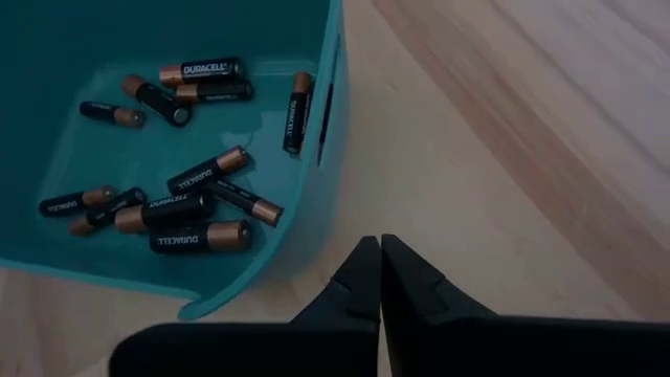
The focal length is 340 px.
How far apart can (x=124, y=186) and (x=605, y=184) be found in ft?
0.785

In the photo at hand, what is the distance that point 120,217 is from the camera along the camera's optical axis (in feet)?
0.573

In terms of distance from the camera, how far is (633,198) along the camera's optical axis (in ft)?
0.451

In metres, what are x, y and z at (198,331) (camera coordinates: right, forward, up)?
(-0.015, 0.036, -0.015)

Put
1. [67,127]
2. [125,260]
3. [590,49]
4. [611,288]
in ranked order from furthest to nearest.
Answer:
[67,127], [125,260], [590,49], [611,288]

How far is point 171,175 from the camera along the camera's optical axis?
0.620ft

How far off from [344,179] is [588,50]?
13.0 centimetres

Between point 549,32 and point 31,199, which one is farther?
point 31,199

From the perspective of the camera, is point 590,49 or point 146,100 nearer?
point 590,49

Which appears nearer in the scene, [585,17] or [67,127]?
[585,17]

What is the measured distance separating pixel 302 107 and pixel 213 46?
68 millimetres

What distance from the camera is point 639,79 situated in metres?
0.151

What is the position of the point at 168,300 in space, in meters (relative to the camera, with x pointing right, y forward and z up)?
(-0.086, 0.172, -0.056)

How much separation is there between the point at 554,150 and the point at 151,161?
0.680 ft

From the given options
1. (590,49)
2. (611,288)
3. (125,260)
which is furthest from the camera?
(125,260)

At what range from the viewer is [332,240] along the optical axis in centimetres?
16.1

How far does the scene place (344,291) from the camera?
0.225 ft

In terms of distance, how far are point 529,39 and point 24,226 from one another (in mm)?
290

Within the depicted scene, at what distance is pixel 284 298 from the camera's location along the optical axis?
15.9 centimetres

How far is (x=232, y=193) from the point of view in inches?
6.70

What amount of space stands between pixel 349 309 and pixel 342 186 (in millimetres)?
109

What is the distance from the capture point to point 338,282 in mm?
73

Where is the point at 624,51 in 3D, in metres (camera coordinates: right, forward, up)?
(0.132, 0.156, 0.063)
